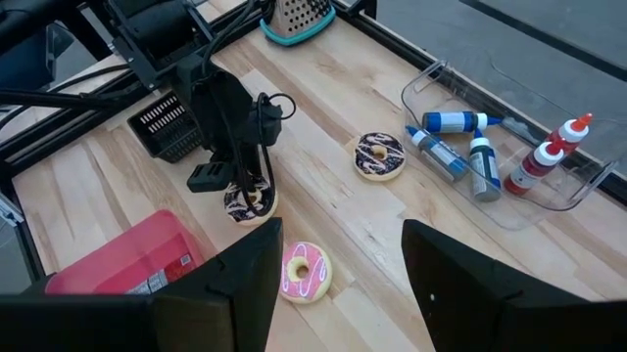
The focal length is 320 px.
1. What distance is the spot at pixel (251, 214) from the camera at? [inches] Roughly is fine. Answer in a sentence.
From where the picture was taken, the spot at pixel (251, 214) is about 19in away.
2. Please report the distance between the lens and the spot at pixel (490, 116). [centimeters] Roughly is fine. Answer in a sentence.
In camera coordinates, the spot at pixel (490, 116) has a depth of 54cm.
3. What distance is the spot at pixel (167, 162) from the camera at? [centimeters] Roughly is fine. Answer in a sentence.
From where the picture was taken, the spot at pixel (167, 162) is about 58cm away.
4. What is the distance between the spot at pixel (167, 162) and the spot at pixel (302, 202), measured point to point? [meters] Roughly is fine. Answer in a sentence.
Going straight from the spot at pixel (167, 162) to the spot at pixel (302, 202) covers 0.27m.
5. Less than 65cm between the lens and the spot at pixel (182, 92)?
yep
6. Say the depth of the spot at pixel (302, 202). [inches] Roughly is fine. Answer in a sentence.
The camera is separated from the spot at pixel (302, 202) by 20in.
